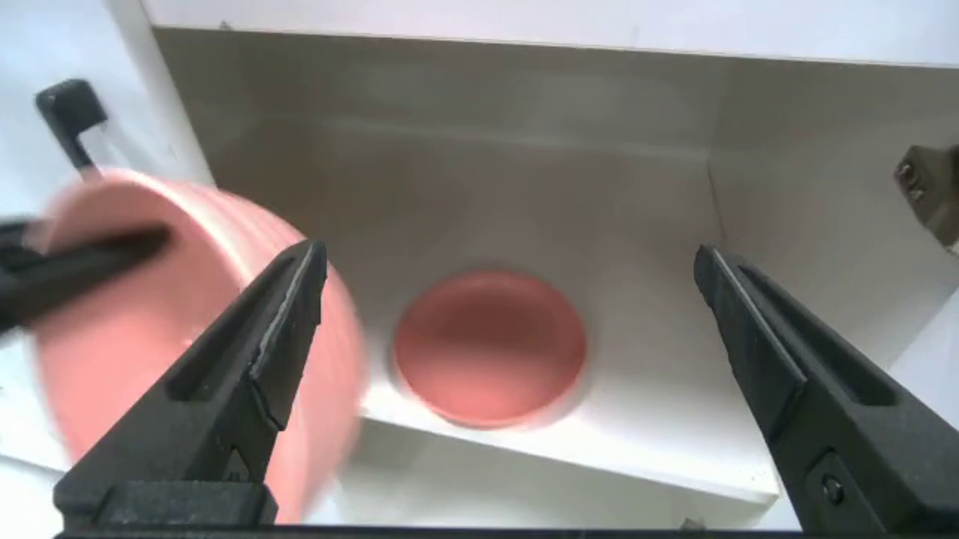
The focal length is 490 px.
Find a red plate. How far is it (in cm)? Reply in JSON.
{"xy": [490, 348], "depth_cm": 45.6}
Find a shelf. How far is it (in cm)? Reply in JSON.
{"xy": [645, 404], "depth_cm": 43.1}
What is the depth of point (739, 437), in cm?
40.5
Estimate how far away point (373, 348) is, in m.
0.47
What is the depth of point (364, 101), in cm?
75.5
